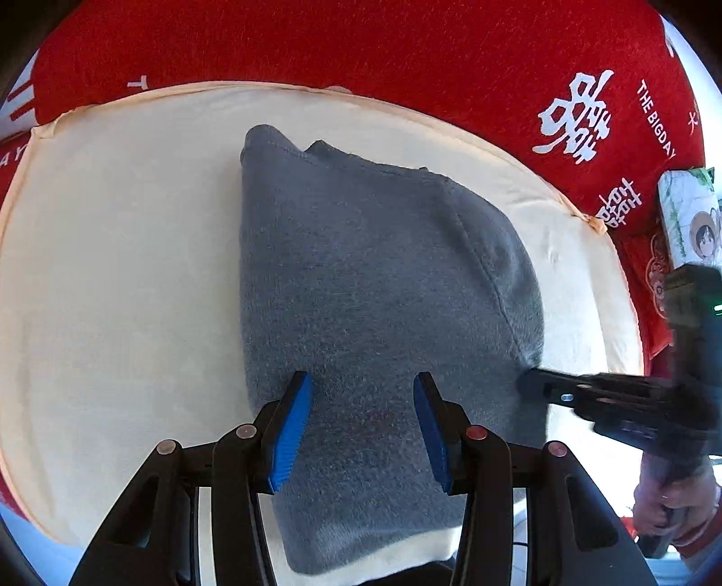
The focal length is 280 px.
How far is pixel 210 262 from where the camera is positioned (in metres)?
0.17

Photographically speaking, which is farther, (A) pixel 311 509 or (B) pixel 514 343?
(B) pixel 514 343

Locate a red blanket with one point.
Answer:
(406,54)

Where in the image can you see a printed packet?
(690, 221)

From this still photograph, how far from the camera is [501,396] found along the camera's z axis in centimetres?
15.1

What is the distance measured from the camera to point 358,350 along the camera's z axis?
5.10 inches

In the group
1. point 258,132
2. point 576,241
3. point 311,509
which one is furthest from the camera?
point 576,241

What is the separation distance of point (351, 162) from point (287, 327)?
0.400ft

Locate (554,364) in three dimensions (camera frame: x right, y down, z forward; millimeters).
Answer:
(229, 74, 266)

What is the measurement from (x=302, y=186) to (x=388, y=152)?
0.15 meters

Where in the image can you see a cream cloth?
[126, 270]

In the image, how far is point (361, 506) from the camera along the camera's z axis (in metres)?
0.11

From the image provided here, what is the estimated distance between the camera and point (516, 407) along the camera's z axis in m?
0.15

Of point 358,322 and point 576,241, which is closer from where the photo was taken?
point 358,322

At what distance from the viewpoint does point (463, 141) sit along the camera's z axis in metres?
0.32

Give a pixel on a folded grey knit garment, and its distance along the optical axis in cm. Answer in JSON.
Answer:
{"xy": [370, 270], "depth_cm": 14.3}

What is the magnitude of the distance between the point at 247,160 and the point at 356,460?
0.18 meters

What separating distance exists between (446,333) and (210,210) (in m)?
0.19

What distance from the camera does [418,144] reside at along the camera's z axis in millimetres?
277

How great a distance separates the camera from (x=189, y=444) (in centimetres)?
13.5

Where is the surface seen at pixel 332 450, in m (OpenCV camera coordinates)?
(-0.015, 0.069, 0.115)
